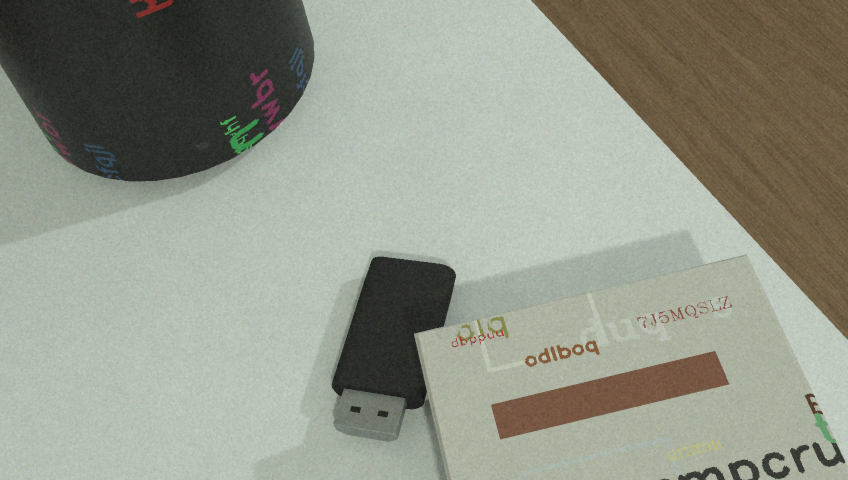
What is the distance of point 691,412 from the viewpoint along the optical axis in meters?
0.19

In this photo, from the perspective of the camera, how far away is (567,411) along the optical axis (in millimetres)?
196

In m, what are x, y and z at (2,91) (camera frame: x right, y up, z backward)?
(-0.124, 0.044, -0.311)

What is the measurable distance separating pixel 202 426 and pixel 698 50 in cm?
123.6

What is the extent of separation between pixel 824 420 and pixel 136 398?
0.486 ft

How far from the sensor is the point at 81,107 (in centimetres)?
25.3

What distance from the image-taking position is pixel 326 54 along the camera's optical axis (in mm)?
303

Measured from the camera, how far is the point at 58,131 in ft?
0.88

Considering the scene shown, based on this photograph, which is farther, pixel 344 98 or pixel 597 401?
pixel 344 98

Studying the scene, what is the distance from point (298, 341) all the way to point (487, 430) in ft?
0.22

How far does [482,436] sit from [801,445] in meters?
0.06

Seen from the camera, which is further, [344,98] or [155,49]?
[344,98]

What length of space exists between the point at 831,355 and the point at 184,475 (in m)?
0.14

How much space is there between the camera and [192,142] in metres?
0.27

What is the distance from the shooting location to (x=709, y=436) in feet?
0.62

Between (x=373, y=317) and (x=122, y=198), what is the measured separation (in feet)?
0.28

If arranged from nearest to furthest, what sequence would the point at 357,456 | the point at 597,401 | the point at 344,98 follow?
the point at 597,401 → the point at 357,456 → the point at 344,98

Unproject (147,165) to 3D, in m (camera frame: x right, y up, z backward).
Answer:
(-0.070, 0.019, -0.269)

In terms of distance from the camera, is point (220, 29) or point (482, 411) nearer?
point (482, 411)

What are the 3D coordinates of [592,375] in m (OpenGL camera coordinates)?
(0.032, -0.026, -0.200)

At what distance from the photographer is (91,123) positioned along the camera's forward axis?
0.846 feet

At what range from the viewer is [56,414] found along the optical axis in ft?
0.80

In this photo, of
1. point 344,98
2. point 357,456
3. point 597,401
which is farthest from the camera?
point 344,98
